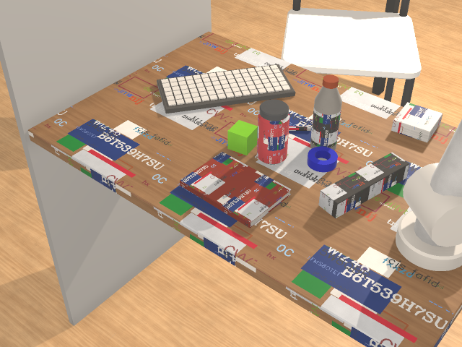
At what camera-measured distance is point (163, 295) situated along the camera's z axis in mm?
1854

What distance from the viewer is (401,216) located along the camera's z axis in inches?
44.90

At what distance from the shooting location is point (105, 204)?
1.659 m

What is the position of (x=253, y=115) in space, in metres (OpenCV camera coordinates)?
(0.049, -0.128, 1.392)

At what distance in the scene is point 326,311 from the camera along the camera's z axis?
979 millimetres

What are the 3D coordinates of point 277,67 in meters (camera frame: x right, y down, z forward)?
(0.112, -0.255, 1.518)

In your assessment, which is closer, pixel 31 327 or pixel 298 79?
pixel 298 79

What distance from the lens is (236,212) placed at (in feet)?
3.707

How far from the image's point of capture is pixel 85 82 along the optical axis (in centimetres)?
142.5

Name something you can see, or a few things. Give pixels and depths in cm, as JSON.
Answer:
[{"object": "bottle", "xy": [326, 114], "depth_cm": 122.3}, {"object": "box", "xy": [416, 122], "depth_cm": 131.9}]

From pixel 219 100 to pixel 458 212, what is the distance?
625mm

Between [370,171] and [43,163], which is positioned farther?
[43,163]

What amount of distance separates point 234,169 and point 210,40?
1.825 feet

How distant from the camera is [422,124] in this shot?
4.307 ft

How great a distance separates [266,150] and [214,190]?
137 mm

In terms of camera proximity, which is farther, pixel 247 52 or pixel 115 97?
pixel 247 52

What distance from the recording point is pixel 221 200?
115.5 cm

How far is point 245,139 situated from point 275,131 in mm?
82
